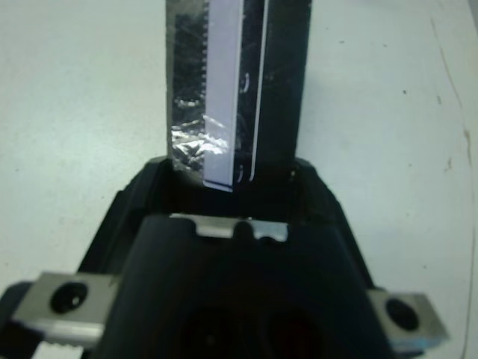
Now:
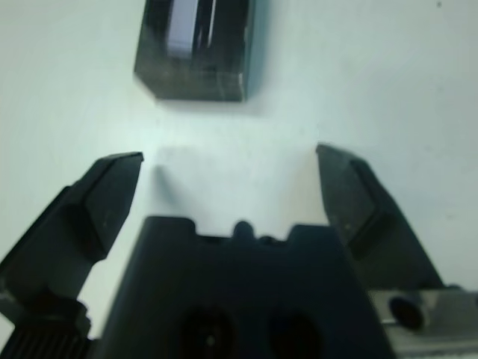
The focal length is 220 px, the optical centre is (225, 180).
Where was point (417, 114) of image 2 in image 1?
[382, 185]
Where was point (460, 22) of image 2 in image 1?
[405, 109]
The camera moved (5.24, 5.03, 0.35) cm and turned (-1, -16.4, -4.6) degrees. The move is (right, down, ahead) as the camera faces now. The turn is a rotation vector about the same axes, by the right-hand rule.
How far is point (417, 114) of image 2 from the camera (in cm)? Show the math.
Match in image 1: (382, 185)
Lens distortion: small
Without the rotation = (382, 185) rotated by (1, 16.4, 4.6) degrees = (504, 202)
Disparity in y = 202 - 114 = 88 px
Pixels from centre = 202 - 180 = 22 px
Depth = (focal length * move down - pixels from centre * move ahead) / disparity = (220 * 5.03 - 22 * 0.35) / 88 = (1106.6 - 7.7) / 88 = 1098.9 / 88 = 12.5 cm
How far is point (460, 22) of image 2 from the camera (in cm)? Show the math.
Match in image 1: (405, 109)
Lens distortion: too large to triangulate
Depth ≈ 12.6 cm
